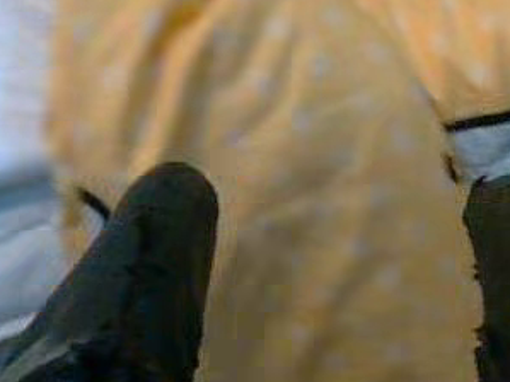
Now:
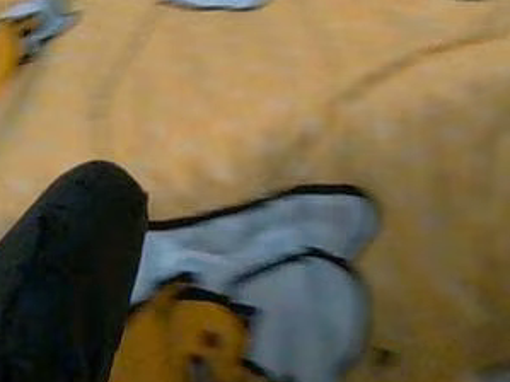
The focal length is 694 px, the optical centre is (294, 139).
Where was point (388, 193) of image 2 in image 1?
out of view
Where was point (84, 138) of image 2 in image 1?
[329, 28]
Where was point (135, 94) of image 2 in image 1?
out of view
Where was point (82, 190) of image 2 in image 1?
on the gripper
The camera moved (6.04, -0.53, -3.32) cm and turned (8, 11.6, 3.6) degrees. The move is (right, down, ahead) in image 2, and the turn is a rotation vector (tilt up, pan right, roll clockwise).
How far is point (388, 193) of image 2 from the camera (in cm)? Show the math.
Same point in image 1: out of view, so can't triangulate
Depth ≈ 40.8 cm
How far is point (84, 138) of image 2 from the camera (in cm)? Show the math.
Same point in image 1: (329, 28)
Lens distortion: small
Without the rotation = (329, 28) rotated by (-8, -11.6, -3.6) degrees = (184, 128)
Disparity in x = 184 - 84 = 100 px
Pixels from centre = 184 - 294 = -110 px
Depth = (focal length * move right - pixels from centre * move ahead) / disparity = (694 * 6.04 - (-110) * (-3.32)) / 100 = (4191.76 - 365.2) / 100 = 3826.56 / 100 = 38.3 cm
